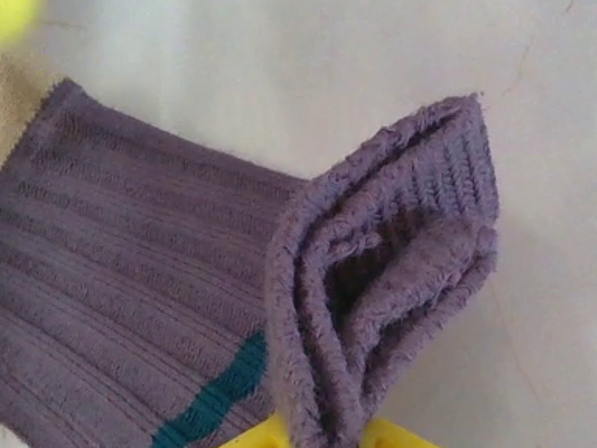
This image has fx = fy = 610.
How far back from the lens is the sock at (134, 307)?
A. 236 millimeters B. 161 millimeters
B
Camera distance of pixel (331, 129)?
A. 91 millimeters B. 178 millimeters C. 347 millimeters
B
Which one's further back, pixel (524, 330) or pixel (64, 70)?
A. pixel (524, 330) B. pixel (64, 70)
B
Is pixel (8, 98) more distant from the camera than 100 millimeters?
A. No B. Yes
B
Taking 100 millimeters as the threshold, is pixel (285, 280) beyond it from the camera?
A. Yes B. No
B
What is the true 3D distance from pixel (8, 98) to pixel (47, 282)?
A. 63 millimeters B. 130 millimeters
A
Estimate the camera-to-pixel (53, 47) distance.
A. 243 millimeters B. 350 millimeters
A
